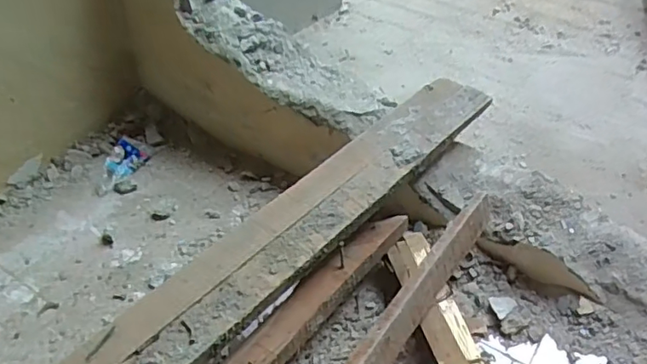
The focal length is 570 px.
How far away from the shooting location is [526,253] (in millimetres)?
847

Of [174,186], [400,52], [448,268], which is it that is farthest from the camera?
[400,52]

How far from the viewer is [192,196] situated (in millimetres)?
1021

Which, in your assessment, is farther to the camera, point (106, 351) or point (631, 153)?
point (631, 153)

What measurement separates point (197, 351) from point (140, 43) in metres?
0.680

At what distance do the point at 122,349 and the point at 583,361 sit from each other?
23.45 inches

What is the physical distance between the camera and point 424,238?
0.866m

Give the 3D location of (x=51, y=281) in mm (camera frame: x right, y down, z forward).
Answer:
(-418, 152, 882)

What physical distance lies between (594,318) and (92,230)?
79.2cm

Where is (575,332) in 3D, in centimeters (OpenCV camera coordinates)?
(35.5, 21.2, 80.5)

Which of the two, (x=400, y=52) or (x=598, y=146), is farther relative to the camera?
(x=400, y=52)

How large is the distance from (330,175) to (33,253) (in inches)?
19.77

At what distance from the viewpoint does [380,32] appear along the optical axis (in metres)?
1.451

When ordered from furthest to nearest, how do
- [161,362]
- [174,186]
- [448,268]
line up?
1. [174,186]
2. [448,268]
3. [161,362]

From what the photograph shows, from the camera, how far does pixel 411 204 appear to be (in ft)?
3.004

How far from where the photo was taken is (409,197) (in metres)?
0.916

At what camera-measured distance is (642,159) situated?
1091 millimetres

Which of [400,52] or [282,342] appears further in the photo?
[400,52]

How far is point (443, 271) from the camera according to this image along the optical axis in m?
0.783

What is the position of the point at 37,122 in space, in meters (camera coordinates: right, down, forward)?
(-0.509, -0.105, 1.019)

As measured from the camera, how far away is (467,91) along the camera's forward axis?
958 millimetres

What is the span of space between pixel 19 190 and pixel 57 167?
0.078 metres

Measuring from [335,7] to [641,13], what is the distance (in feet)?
2.783
